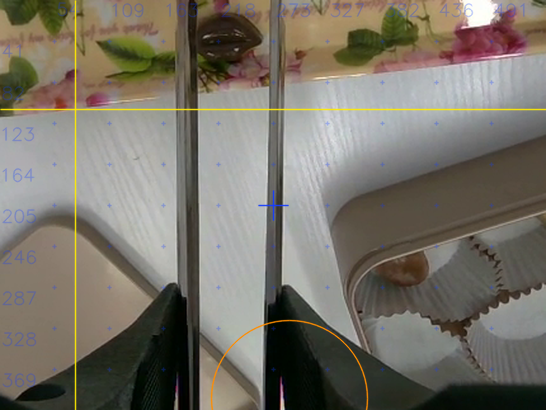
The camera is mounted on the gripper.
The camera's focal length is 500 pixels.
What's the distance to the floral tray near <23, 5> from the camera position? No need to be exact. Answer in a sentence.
The floral tray near <23, 5> sits about 215 mm away.
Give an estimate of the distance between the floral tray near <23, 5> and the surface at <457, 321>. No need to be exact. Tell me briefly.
Estimated: 252 mm.
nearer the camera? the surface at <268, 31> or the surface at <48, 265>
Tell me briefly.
The surface at <268, 31>.
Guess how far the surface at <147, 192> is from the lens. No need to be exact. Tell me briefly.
Somewhere near 254 mm.
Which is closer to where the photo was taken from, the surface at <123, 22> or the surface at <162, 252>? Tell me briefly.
The surface at <123, 22>, it seems.
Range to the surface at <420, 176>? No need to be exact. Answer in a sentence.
The depth is 249 mm.
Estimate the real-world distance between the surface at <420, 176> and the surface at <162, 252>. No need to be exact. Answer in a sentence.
My estimate is 139 mm.
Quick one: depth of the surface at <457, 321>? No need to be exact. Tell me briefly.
253 mm.
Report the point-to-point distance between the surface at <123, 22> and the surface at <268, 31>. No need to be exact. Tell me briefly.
approx 63 mm
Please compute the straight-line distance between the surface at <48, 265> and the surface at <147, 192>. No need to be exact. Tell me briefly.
Just about 77 mm.
